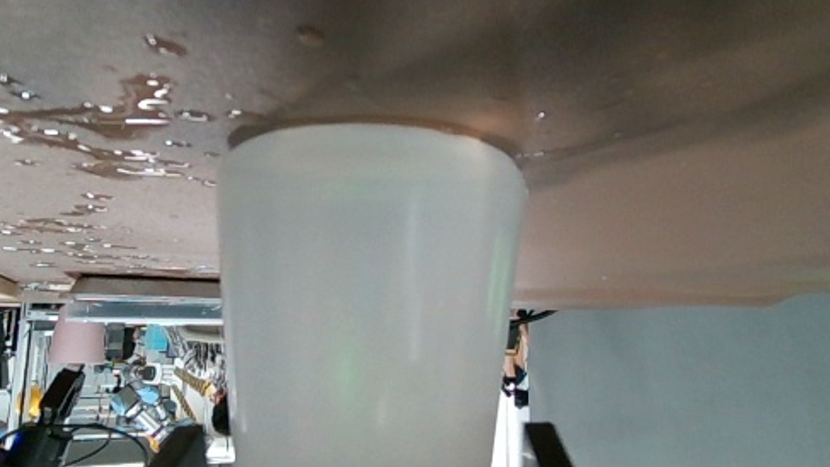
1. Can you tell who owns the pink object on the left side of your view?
No, I can't tell from the photo who owns it.
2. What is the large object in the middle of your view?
It's a whitish, translucent container, like a plastic cup or tub, that appears upside down in the view.
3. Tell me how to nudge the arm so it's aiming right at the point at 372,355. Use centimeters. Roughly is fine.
right by 0 cm, then up by 4 cm
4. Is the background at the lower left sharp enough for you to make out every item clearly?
No, that area is cluttered and grainy, so many of the small items are hard to make out.
